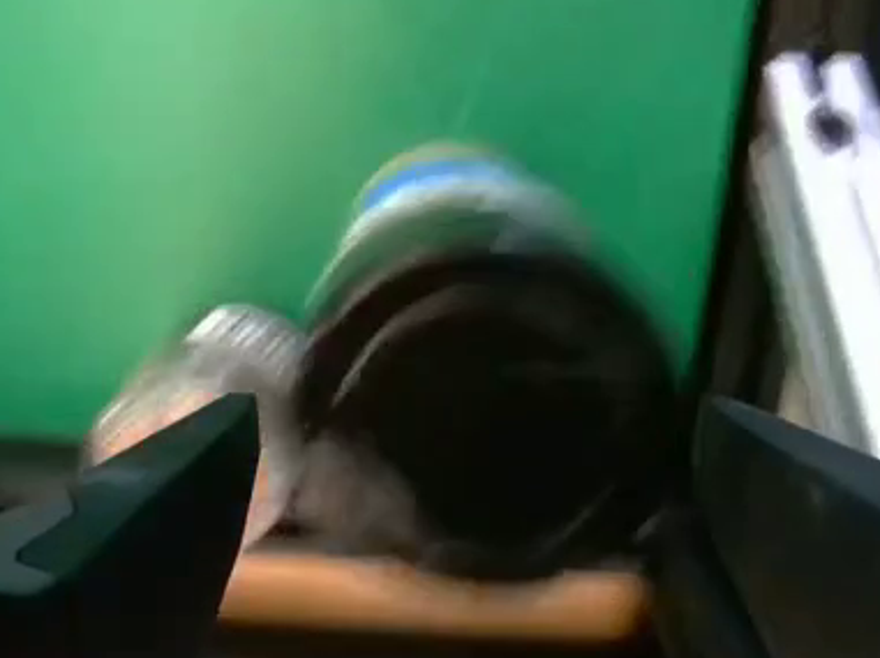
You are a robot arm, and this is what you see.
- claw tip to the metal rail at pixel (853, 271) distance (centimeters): 9
